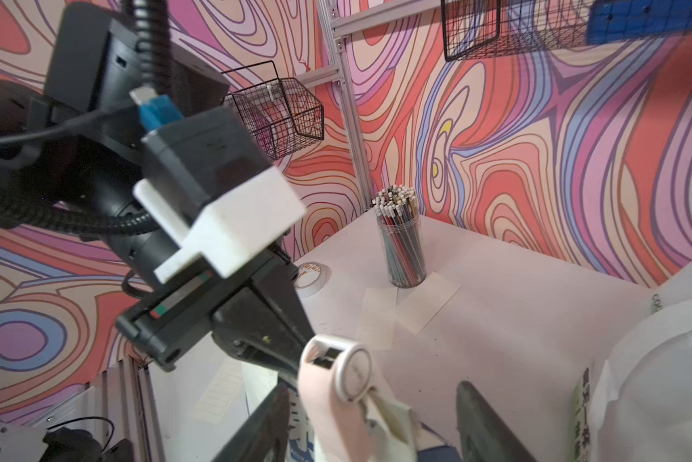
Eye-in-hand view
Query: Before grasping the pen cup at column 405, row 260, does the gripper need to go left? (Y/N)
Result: N
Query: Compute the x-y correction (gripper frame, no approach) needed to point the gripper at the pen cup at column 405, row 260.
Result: right: 0.056 m; down: 0.183 m
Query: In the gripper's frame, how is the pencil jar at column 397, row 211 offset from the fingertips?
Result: right: 0.035 m; down: 0.080 m; forward: 0.389 m
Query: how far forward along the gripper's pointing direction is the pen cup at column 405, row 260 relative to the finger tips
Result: ~0.406 m
